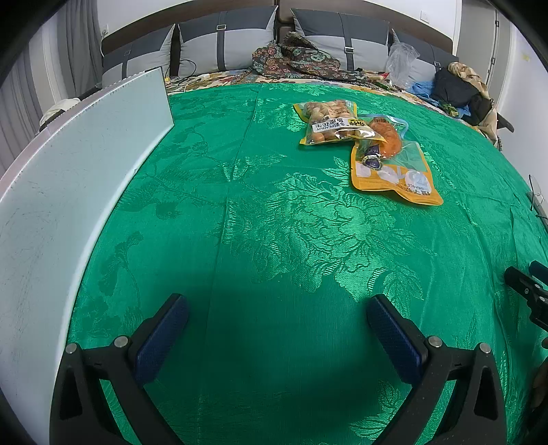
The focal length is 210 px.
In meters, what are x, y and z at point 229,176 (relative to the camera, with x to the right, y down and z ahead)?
(-0.041, -0.052, 0.180)

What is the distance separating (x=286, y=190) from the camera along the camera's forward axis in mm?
168

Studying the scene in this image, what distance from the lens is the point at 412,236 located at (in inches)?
5.55

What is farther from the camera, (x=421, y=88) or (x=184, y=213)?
(x=421, y=88)

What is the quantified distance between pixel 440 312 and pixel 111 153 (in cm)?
30.3

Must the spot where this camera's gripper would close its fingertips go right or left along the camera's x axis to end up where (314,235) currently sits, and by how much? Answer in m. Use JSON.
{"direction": "right", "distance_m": 0.026}

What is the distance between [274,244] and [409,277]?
96mm

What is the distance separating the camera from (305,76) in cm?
69.6

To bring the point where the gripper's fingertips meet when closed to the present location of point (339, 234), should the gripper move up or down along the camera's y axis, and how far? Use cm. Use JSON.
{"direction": "up", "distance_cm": 3.5}

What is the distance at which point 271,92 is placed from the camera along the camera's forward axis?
13.16 inches

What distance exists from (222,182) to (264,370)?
0.484ft

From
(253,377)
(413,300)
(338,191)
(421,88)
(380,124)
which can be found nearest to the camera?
(253,377)

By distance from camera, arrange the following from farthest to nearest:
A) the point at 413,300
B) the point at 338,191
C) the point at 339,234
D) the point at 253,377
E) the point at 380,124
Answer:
the point at 380,124 → the point at 338,191 → the point at 339,234 → the point at 413,300 → the point at 253,377

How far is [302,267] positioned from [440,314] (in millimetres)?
103

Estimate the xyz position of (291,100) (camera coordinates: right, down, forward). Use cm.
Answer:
(2.5, -22.7, 30.4)

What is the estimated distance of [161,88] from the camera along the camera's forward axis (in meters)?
0.203

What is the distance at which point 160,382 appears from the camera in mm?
84

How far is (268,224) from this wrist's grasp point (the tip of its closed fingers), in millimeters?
46

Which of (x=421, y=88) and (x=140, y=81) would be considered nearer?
(x=140, y=81)

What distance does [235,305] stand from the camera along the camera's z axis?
11.3 cm

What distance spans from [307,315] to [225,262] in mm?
59

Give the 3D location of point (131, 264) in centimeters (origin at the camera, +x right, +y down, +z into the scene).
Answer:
(-10.6, 2.1, 12.7)

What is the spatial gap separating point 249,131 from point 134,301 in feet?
0.707

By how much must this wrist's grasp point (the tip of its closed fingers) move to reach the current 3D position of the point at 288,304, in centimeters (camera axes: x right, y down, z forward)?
(0.7, 0.4, -1.6)

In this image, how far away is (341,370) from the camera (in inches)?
3.57

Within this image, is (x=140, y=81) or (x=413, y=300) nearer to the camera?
(x=413, y=300)

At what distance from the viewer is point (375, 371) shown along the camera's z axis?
0.088 metres
